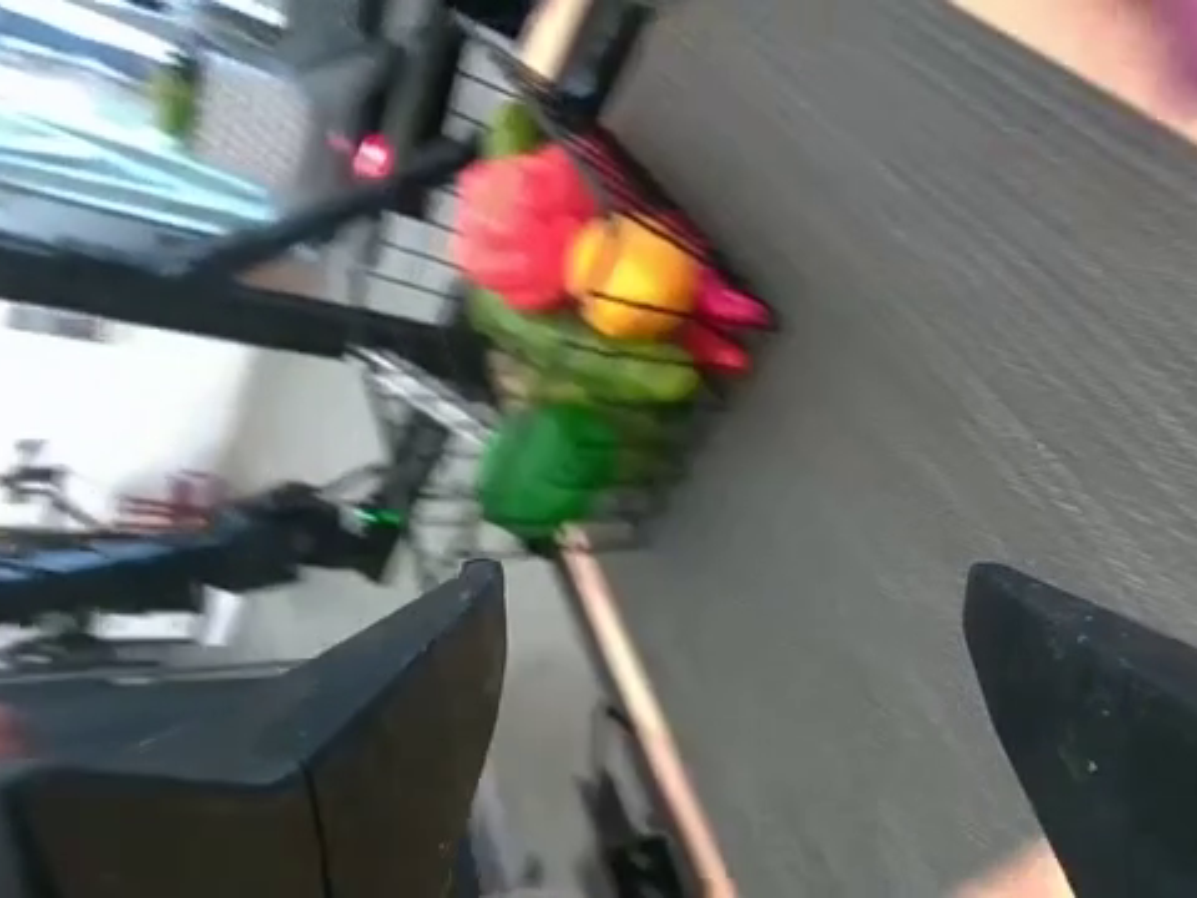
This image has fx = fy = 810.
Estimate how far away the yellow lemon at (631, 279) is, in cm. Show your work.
Actual size ≈ 5.3 cm
Opposite edges: (604, 334), (655, 231)
Size in pixels = sqrt((655 - 604)^2 + (334 - 231)^2) = 115 px
Depth = focal length * actual size / size in pixels = 810 * 5.3 / 115 = 37.3 cm
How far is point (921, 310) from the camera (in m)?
0.343
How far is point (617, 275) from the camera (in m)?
0.375
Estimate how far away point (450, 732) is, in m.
0.083
